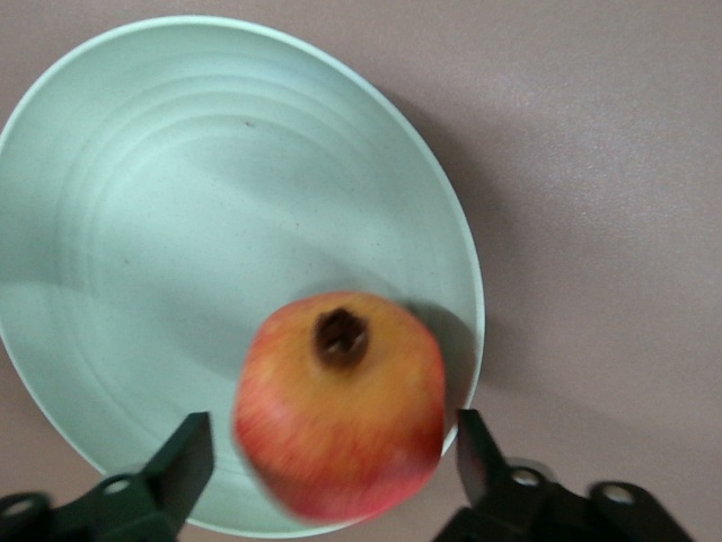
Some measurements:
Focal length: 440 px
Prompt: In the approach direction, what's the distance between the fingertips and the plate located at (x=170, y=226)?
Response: 0.045 metres

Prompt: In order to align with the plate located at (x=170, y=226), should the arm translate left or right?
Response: left

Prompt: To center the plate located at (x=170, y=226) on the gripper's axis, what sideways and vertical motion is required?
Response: 0.077 metres left, then 0.076 metres up

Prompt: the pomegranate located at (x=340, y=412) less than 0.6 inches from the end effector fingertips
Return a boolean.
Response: false

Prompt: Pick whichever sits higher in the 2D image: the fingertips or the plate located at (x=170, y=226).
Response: the plate located at (x=170, y=226)

